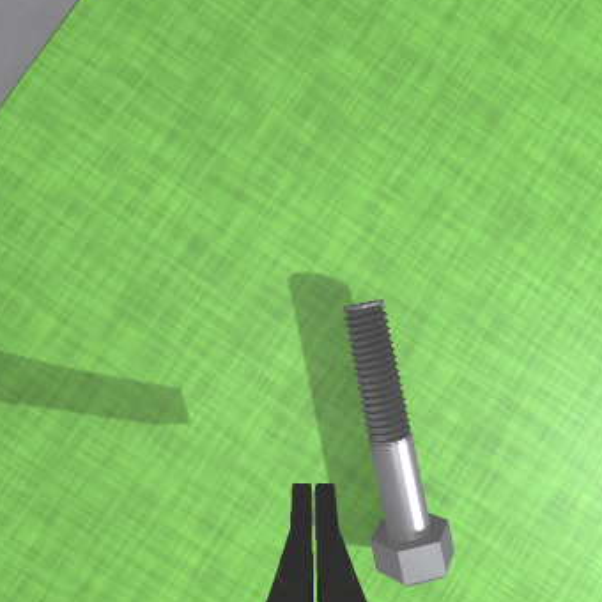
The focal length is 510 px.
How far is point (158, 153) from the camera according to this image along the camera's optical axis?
190 millimetres

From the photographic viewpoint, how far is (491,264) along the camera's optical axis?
19.7 centimetres

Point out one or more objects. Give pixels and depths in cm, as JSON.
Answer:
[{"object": "bolt", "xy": [409, 526], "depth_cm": 17.7}]

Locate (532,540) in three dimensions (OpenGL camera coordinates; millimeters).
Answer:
(89, -92, -200)

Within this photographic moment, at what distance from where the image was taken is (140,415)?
192 mm

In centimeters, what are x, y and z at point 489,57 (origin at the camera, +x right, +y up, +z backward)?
(7.5, 9.7, -19.5)

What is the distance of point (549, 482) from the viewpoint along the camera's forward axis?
0.654 feet

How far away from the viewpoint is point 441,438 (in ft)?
0.65

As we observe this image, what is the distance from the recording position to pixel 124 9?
0.619 ft

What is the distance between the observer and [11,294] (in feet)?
0.62

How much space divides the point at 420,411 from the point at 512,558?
0.218ft

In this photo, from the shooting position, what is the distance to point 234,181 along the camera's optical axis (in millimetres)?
192
